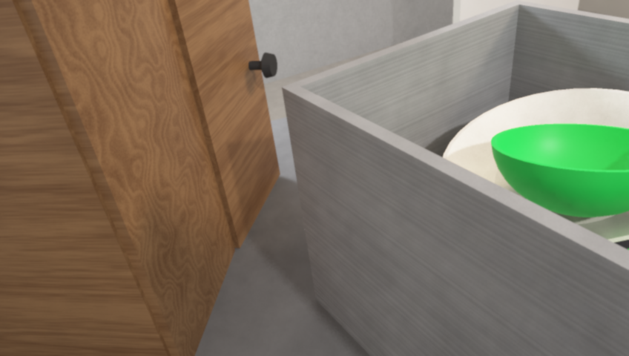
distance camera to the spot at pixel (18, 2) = 25.3 centimetres
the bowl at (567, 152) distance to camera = 36.1 centimetres
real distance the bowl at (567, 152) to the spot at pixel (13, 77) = 36.4 centimetres
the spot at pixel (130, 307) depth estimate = 37.5 centimetres
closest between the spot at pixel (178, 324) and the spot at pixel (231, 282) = the spot at pixel (178, 324)
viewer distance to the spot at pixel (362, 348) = 42.4 centimetres
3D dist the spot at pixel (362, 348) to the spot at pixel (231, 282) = 15.6 centimetres
